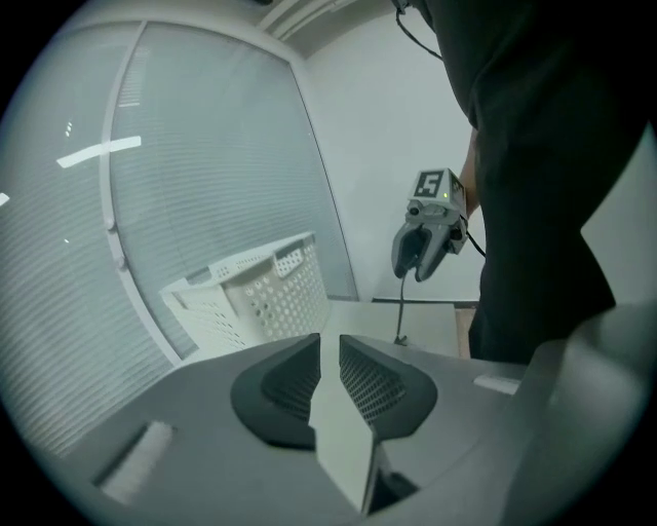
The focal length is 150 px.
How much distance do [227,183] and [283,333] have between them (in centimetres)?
58.0

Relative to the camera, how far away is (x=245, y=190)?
0.554 meters

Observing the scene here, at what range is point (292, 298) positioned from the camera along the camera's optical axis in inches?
9.68

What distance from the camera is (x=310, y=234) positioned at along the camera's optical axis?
0.324 meters

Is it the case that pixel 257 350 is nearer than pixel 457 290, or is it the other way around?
pixel 257 350

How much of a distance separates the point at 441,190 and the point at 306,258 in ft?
0.879

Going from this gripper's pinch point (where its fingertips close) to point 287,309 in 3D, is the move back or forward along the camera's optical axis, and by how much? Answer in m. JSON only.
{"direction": "forward", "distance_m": 0.123}

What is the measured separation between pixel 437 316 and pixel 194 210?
73.2 centimetres

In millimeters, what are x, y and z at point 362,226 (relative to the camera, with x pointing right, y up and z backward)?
(253, 258, -1117)

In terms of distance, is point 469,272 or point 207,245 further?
point 469,272

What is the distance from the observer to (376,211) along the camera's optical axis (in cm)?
105.2

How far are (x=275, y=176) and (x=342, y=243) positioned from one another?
65.8 cm

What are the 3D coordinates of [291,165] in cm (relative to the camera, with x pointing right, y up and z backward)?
(-20.7, 52.5, -76.0)

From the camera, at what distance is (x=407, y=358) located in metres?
0.071

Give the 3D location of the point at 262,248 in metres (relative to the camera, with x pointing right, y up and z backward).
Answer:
(-0.189, 0.038, -0.419)

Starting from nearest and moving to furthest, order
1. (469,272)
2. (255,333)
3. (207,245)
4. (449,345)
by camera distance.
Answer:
1. (255,333)
2. (449,345)
3. (207,245)
4. (469,272)

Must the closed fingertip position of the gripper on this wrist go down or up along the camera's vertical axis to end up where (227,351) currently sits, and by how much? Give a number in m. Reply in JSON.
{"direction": "down", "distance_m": 0.109}

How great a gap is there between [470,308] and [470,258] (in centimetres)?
52.6

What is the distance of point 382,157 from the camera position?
0.913m

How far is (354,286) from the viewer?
1.274 meters

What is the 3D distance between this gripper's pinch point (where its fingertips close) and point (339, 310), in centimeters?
30.4

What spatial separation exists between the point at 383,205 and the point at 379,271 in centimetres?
51.2

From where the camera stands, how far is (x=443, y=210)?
213 millimetres

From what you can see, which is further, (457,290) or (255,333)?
(457,290)

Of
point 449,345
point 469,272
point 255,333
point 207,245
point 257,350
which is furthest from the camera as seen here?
point 469,272

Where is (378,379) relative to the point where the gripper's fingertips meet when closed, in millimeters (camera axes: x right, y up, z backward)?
(19, -12, 39)

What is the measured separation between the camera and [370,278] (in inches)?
49.46
